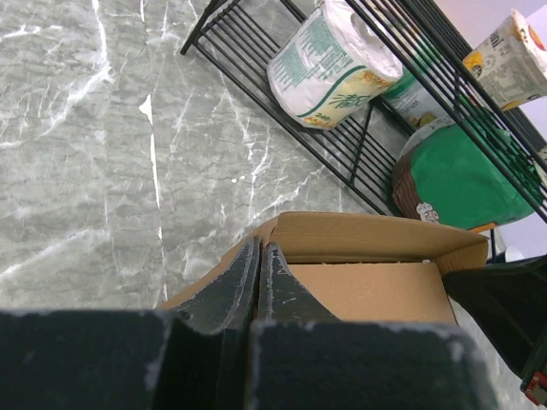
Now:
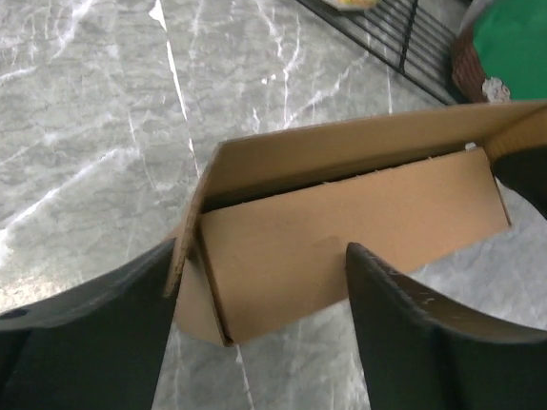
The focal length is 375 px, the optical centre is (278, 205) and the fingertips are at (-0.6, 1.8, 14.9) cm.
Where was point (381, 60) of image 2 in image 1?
[335, 174]
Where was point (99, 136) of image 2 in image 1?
[72, 215]
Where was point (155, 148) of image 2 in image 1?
[126, 233]
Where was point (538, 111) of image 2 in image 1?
[477, 243]
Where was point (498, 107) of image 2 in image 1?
[447, 232]
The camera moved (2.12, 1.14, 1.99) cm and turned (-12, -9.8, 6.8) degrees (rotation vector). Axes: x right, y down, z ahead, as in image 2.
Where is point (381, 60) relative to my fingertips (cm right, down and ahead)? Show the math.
Match in image 1: (335, 174)
Lens distortion: small, but there's too little parallax to triangulate reliably
Depth ≈ 34.2 cm
Right of the camera = (x − centre x) × depth / focal length = (381 − 278) × 34.2 / 375 = 9.4 cm
Down from the camera = (y − centre y) × depth / focal length = (60 − 205) × 34.2 / 375 = -13.2 cm
Offset = (right, down, depth) − fingertips = (9.4, -13.2, 34.2) − (-0.6, 1.8, 14.9) = (10.0, -15.0, 19.3) cm
Would the fingertips close on that exact spot? no
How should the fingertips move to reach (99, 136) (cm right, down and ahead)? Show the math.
Match in image 1: (72, 215)
Lens distortion: small
Without the rotation = (72, 215) rotated by (12, 9.8, -6.8) degrees = (145, 157)
Shift in x = 145 − 99 = 46 px
Pixels from centre = 145 − 278 = -133 px
Depth = (focal length × move right − pixels from centre × move ahead) / shift = (375 × 2.12 − (-133) × 1.99) / 46 = (795 − (-264.67)) / 46 = 1059.67 / 46 = 23.0 cm
Right of the camera = (x − centre x) × depth / focal length = (99 − 278) × 23.0 / 375 = -11.0 cm
Down from the camera = (y − centre y) × depth / focal length = (136 − 205) × 23.0 / 375 = -4.2 cm
Offset = (right, down, depth) − fingertips = (-11.0, -4.2, 23.0) − (-0.6, 1.8, 14.9) = (-10.4, -6.0, 8.1) cm
Would the fingertips close on that exact spot? no
